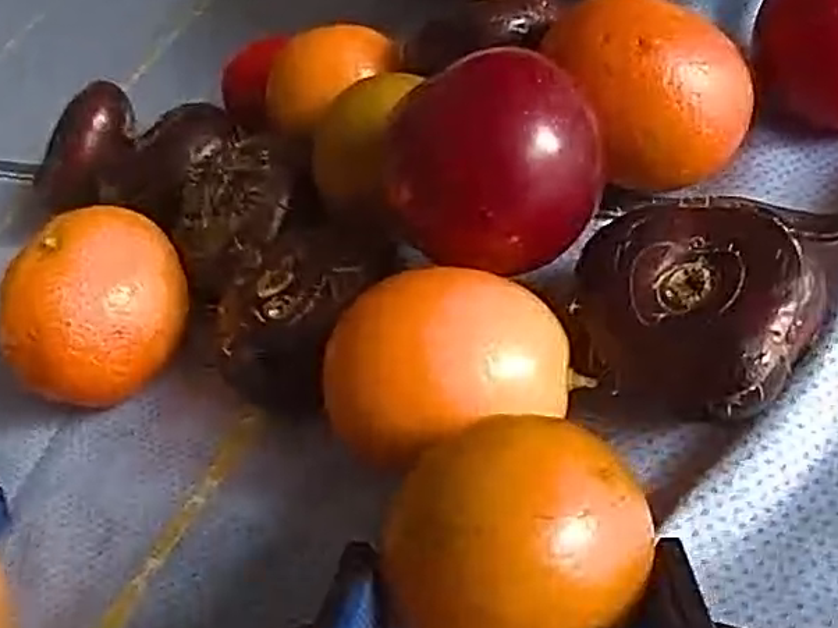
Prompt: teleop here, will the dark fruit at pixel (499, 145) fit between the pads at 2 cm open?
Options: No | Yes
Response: No

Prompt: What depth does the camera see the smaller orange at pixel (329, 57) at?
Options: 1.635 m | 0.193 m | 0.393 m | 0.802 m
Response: 0.193 m

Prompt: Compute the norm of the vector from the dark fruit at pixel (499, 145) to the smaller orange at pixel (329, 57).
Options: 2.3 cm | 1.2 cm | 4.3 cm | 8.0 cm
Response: 8.0 cm

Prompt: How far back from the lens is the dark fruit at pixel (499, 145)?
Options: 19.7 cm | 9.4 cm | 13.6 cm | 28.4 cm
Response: 13.6 cm

